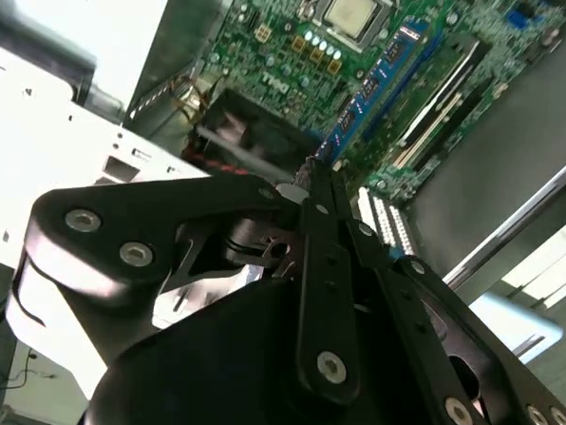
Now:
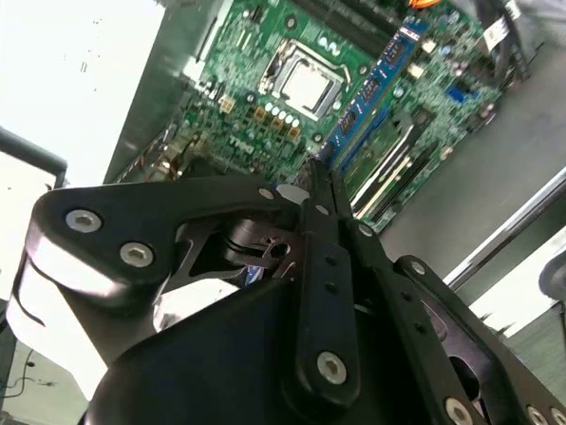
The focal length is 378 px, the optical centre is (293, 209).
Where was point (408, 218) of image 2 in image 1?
[456, 165]
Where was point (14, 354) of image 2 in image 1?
[16, 346]
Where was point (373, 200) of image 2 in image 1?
[418, 144]
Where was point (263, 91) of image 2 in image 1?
[303, 18]
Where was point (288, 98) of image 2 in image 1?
[330, 25]
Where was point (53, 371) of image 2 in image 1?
[56, 363]
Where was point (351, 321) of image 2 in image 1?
on the gripper
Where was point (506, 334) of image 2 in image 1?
[547, 303]
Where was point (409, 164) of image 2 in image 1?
[460, 102]
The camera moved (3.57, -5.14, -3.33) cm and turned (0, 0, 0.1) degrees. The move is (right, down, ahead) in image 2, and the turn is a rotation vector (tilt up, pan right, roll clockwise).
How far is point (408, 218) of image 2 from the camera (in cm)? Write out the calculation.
In image 1: (456, 165)
Lens distortion: small
Without the rotation = (456, 165) rotated by (0, 0, -0.1) degrees = (456, 165)
Disparity in y = 165 - 218 = -53 px
Pixels from centre = 165 - 209 = -44 px
Depth = (focal length · move down - pixels from centre · move ahead) / disparity = (378 · (-5.14) - (-44) · (-3.33)) / (-53) = (-1942.92 - 146.52) / (-53) = -2089.44 / (-53) = 39.4 cm
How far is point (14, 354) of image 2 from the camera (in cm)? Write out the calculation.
In image 1: (16, 346)
Lens distortion: small
Without the rotation = (16, 346) rotated by (0, 0, -0.1) degrees = (16, 346)
Disparity in y = 346 - 354 = -8 px, too small to triangulate
Depth by eye ≈ 177.0 cm
